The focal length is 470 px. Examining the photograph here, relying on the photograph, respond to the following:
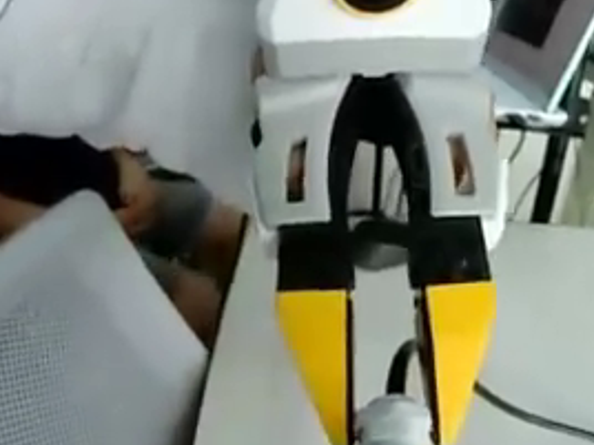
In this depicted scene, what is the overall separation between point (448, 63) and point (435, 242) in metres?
0.06

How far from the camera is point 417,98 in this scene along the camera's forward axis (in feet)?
0.48

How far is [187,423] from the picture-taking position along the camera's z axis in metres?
0.33

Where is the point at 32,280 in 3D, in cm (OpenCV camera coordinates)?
(-16.1, 2.7, 25.1)

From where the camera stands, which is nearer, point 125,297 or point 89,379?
point 89,379

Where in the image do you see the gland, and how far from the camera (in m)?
(393,441), 0.113 m

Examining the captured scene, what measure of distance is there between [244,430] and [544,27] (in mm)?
581

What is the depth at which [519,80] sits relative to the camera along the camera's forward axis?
1.812 ft

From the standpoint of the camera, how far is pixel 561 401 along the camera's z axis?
303mm

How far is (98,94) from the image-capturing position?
0.814 ft

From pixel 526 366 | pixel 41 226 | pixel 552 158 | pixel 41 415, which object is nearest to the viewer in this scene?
pixel 41 415

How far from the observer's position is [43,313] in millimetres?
254

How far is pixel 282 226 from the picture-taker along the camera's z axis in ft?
0.48

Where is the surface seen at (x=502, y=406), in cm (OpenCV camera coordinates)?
(15.1, 13.4, 30.5)

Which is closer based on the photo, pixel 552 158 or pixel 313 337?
pixel 313 337

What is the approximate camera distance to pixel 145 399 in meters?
0.30

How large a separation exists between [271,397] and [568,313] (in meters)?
0.29

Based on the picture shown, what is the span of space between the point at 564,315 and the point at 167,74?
39.4 centimetres
